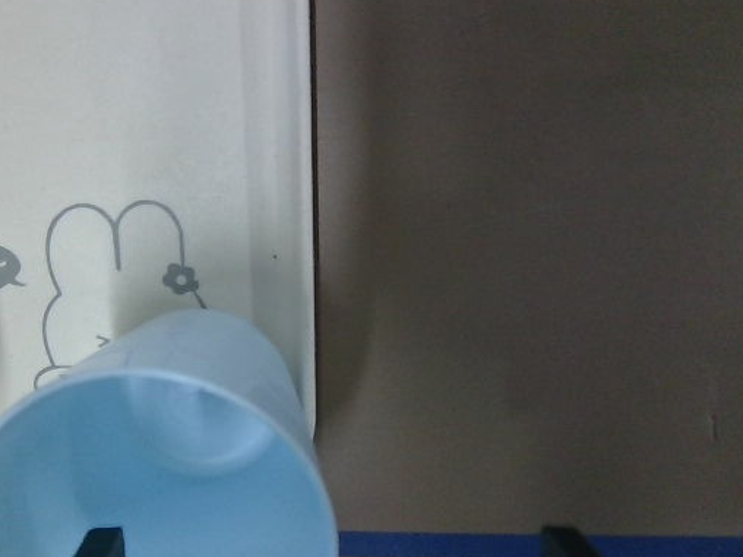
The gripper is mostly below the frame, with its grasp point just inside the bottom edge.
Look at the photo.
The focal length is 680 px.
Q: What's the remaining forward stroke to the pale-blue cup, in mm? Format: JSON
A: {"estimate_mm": 58}
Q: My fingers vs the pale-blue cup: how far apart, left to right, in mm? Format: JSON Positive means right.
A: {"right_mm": -49}
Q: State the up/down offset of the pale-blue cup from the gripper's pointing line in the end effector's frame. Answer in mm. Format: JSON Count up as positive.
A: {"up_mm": 6}
